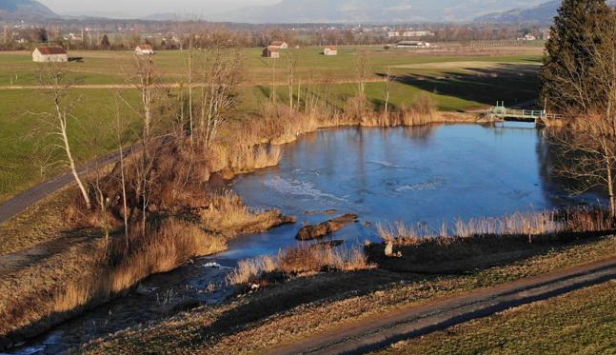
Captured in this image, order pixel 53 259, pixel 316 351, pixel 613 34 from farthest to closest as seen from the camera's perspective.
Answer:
pixel 613 34 > pixel 53 259 > pixel 316 351

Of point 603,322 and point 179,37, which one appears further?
point 179,37

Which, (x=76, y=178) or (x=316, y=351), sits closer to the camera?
(x=316, y=351)

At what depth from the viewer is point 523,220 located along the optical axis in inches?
1243

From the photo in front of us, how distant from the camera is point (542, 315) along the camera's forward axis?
59.7 feet

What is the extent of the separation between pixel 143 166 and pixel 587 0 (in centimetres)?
4650

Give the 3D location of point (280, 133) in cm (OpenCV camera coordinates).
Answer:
(-256, -407, 5926)

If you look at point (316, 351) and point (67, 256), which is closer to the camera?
point (316, 351)

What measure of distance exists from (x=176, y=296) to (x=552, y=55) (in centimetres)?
4972

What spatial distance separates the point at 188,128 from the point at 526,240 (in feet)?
117

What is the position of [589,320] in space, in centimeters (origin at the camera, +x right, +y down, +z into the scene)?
(781, 395, 1785)

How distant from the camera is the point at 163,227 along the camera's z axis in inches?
1186

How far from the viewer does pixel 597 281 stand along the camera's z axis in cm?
2111

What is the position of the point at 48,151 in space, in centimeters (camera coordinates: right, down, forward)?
(-1802, -179, 4452)

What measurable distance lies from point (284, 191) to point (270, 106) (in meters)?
24.9

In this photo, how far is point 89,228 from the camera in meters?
31.1

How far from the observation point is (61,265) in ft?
84.4

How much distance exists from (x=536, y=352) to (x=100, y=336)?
43.6 ft

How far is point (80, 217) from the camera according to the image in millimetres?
31739

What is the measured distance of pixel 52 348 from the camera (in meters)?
20.4

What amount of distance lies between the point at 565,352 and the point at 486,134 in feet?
167

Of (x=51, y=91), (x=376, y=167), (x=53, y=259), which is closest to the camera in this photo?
(x=53, y=259)

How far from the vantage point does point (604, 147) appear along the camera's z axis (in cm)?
3093
